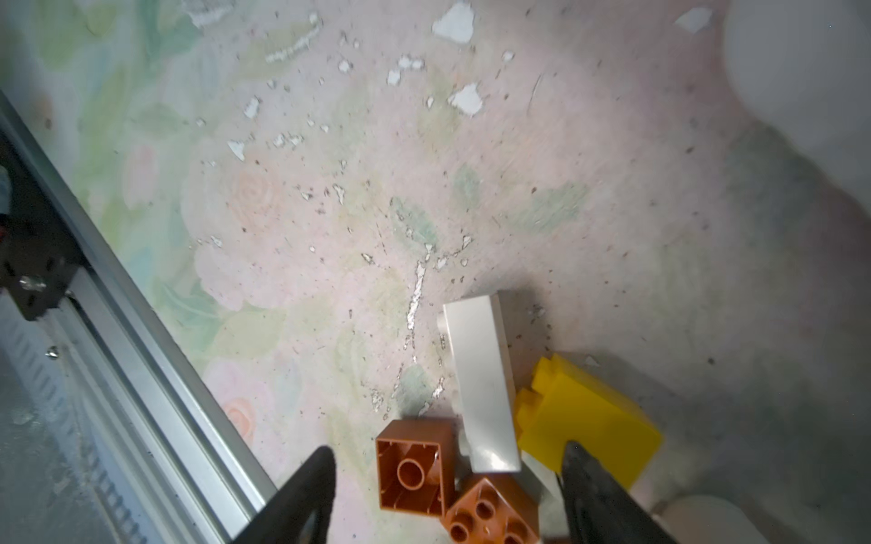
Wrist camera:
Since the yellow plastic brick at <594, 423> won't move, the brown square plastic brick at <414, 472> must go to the right in the image to meet it.
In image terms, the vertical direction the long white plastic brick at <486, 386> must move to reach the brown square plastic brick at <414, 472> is down.
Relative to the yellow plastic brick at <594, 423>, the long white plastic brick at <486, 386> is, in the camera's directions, 3.6 centimeters left, 0.9 centimeters up and 1.1 centimeters forward.
